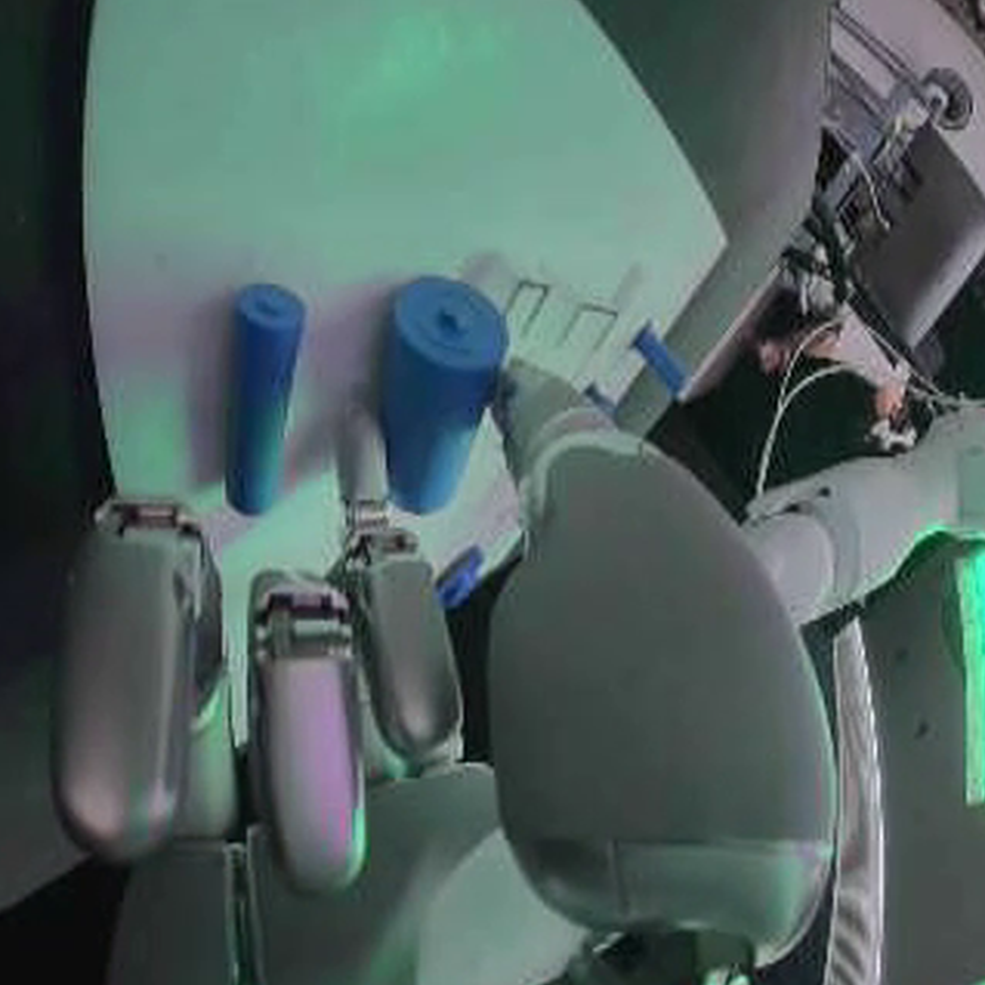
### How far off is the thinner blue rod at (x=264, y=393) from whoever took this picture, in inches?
3.2 in

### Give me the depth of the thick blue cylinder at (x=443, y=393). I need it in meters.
0.105 m

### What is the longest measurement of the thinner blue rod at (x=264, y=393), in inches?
2.0 in

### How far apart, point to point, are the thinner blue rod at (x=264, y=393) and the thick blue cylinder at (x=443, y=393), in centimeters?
4.5 cm

